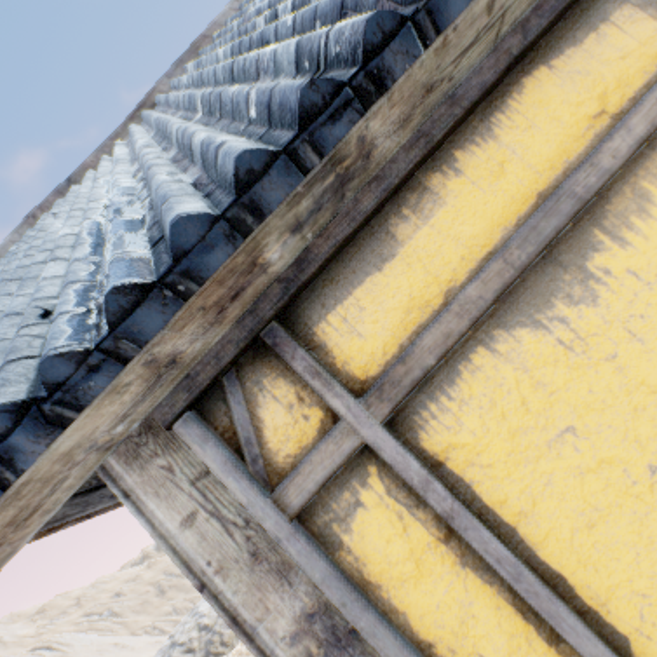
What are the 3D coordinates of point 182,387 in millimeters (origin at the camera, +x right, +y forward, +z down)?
(-442, 1721, 175)

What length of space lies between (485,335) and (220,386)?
2.69ft

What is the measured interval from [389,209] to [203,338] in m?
0.70

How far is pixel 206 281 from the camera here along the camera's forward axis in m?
1.24

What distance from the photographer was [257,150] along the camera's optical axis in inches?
43.4

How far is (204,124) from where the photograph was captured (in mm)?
2142

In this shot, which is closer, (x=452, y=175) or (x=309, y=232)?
(x=309, y=232)

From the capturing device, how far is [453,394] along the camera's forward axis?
1.63 meters

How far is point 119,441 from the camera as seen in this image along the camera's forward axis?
62.0 inches

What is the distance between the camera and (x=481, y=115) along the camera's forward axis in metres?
1.70

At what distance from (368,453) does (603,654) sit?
2.58 feet

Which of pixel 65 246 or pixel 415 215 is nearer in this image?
pixel 415 215

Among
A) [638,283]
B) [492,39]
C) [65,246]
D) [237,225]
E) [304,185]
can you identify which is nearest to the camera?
[237,225]

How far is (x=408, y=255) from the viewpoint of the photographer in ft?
5.56

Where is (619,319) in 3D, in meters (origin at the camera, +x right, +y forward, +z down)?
(0.84, 1.57, -0.03)

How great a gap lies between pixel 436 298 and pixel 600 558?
84 centimetres

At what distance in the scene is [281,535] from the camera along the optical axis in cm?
164

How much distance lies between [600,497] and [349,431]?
716 mm

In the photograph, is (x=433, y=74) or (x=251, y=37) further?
(x=251, y=37)

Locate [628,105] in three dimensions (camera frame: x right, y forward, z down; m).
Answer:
(0.91, 1.63, -0.68)

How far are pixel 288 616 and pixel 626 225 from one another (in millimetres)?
1498

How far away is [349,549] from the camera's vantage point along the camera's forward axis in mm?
1635

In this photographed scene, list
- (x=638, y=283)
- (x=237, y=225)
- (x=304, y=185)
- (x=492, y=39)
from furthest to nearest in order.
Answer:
(x=638, y=283), (x=492, y=39), (x=304, y=185), (x=237, y=225)
